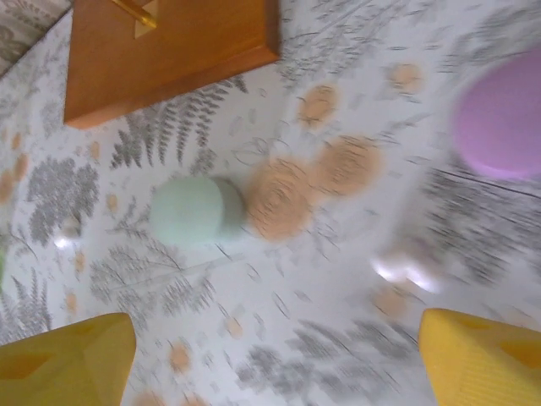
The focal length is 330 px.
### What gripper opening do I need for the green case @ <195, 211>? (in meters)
0.037 meters

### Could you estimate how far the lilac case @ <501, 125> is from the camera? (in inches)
4.5 inches

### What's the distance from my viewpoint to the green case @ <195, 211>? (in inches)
7.2 inches

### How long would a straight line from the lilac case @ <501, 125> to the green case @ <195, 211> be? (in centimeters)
14.4 centimeters

